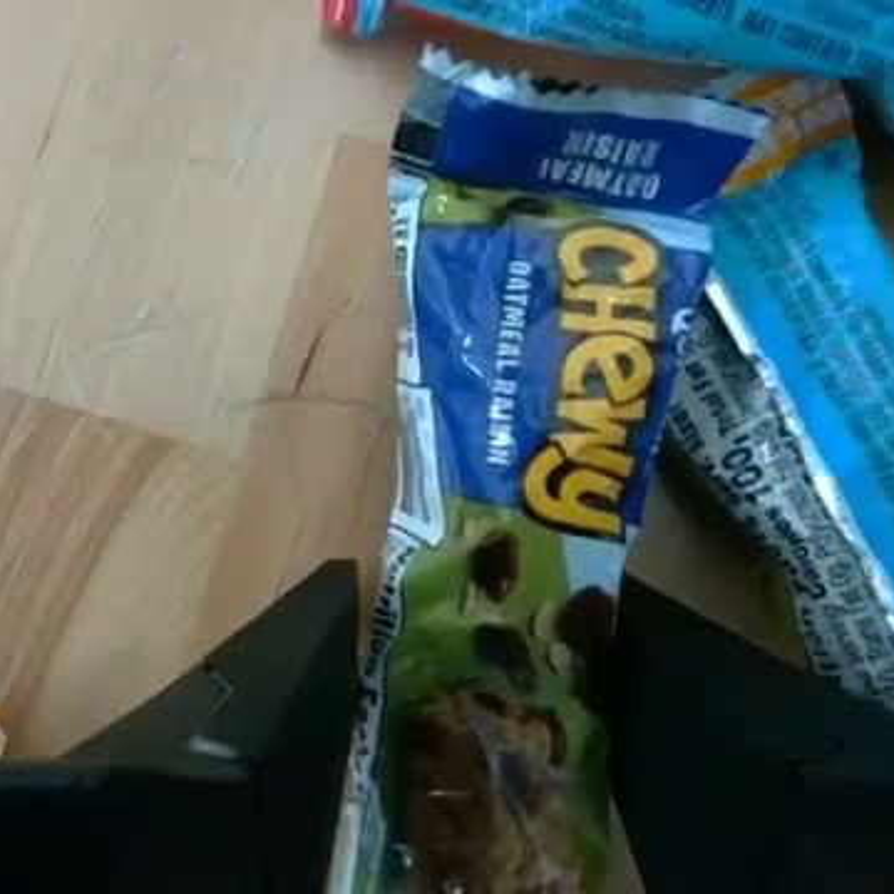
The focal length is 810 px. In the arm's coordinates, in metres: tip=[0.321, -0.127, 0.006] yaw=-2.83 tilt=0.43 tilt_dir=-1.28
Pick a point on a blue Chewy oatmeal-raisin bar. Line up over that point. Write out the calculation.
Blue Chewy oatmeal-raisin bar: pixel (550, 425)
Spot straight below the gripper: (468, 594)
Error right in the image ≈ 0.006 m
Error up in the image ≈ 0.020 m
Image right, in the arm's axes = (cos(yaw), sin(yaw)) = (cos(-2.83), sin(-2.83)) = (-0.952, -0.307)
Image up, in the arm's axes = (-sin(yaw), cos(yaw)) = (0.307, -0.952)
Move = error right * image right + error up * image up = 0.006 * (-0.952, -0.307) + 0.020 * (0.307, -0.952) = (0.000, -0.021) m
New position = tip + move = (0.321, -0.127) + (0.000, -0.021) = (0.321, -0.148) m
Distance to move = sqrt(0.000^2 + (-0.021)^2) = 0.021 m
Lined up before the move (within 0.02 m)? 0.021 >= 0.02, so no
